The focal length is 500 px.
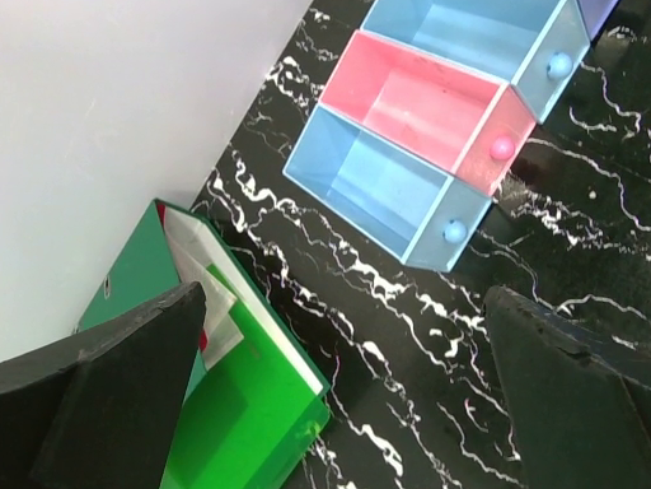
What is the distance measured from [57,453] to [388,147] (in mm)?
435

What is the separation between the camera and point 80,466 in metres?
0.086

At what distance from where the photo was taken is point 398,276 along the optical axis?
456 mm

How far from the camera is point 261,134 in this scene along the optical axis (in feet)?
2.005

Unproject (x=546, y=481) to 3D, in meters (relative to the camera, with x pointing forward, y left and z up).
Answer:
(0.103, -0.046, -0.050)

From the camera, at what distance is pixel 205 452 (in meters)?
0.559

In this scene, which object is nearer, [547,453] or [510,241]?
[547,453]

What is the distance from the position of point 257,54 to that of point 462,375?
436 mm

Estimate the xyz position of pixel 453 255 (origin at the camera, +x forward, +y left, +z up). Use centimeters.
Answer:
(41.7, -10.9, -0.9)

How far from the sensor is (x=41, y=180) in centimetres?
53.0

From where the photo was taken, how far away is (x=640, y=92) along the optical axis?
1.164ft

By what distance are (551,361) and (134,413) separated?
0.286 ft

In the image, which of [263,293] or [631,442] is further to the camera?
[263,293]

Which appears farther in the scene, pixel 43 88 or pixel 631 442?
pixel 43 88

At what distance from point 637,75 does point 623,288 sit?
6.38 inches

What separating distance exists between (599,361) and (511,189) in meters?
0.342

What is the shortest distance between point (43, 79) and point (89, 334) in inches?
18.48

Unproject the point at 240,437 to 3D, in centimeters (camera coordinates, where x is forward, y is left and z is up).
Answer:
(53.2, 8.9, -20.3)

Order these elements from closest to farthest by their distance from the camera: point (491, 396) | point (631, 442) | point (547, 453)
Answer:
point (631, 442)
point (547, 453)
point (491, 396)

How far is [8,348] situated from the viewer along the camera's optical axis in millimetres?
622

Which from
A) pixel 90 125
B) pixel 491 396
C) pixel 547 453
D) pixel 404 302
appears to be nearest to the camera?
pixel 547 453

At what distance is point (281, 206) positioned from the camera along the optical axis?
56.6 cm

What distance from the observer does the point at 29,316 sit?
24.23 inches
